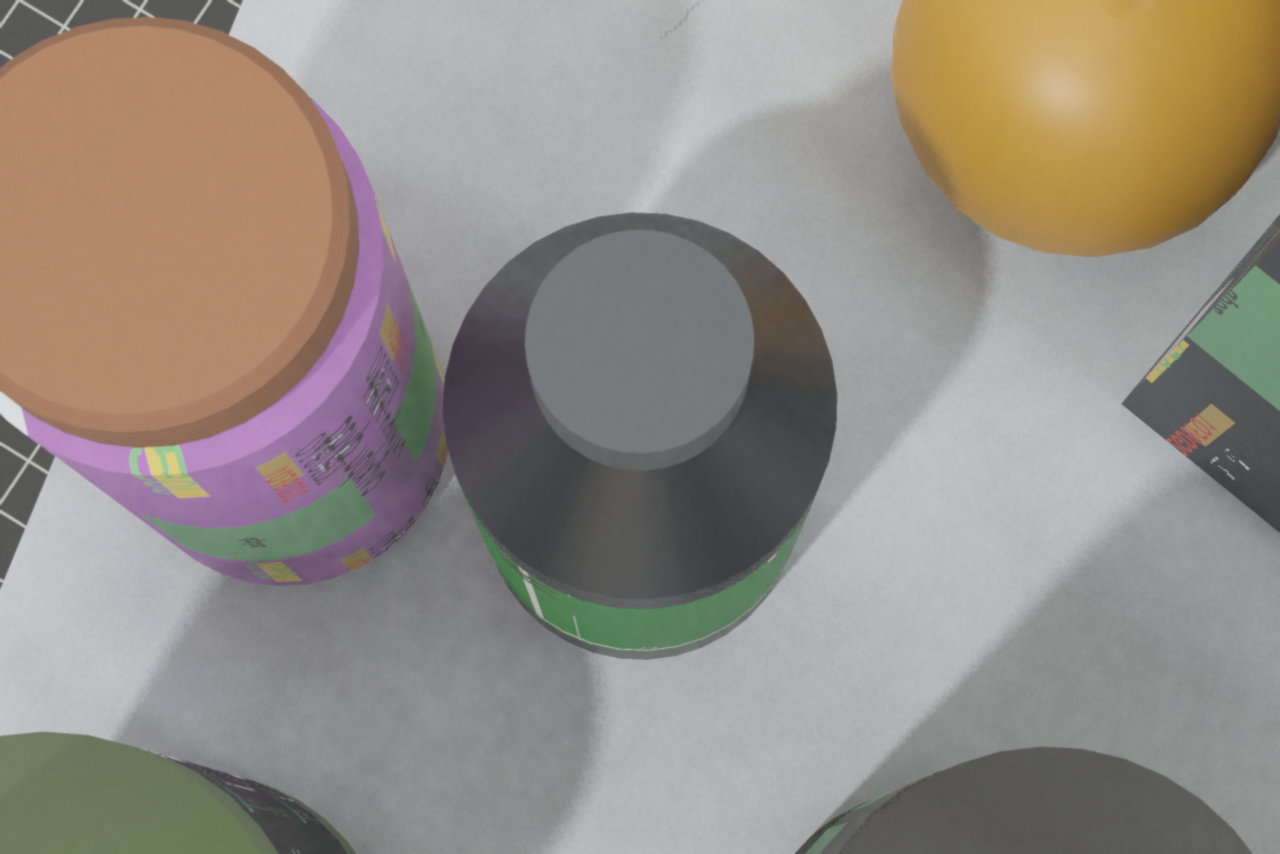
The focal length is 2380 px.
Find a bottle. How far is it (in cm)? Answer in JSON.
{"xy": [640, 429], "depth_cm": 30.9}
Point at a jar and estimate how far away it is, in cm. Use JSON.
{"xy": [210, 302], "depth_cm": 30.2}
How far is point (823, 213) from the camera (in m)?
0.45
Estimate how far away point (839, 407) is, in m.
0.44
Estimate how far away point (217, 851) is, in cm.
30.8
